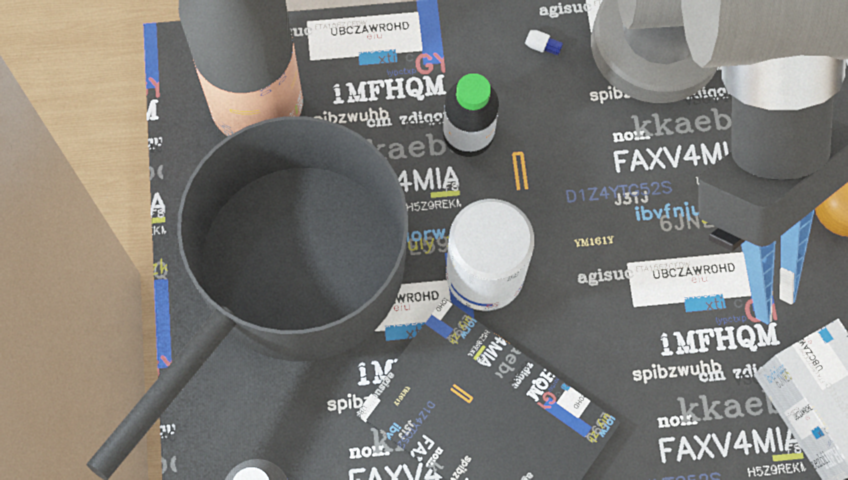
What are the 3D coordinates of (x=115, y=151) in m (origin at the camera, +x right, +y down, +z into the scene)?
(-0.510, -0.146, 2.233)

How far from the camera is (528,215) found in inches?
51.15

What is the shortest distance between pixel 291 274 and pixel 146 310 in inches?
36.79

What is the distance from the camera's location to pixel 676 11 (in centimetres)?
118.8

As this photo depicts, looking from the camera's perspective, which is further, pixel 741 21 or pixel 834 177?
pixel 834 177

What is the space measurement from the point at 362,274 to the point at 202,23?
1.008 feet

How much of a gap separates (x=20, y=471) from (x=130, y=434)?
309 millimetres

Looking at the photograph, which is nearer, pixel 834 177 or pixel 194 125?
pixel 834 177

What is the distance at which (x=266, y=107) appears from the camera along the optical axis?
1.20 m

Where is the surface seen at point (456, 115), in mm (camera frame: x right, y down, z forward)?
(30, -115, 1246)

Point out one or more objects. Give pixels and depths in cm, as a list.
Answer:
- pot (281, 253): 127.9 cm
- plug (543, 42): 134.4 cm

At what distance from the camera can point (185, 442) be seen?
4.022 feet

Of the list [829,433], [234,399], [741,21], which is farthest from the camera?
[234,399]

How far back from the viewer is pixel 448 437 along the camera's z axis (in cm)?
122.1

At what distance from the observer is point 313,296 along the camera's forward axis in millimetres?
1267

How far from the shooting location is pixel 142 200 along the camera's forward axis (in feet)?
7.24

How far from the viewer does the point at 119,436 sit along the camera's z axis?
108.7 cm

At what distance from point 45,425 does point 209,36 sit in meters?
0.57
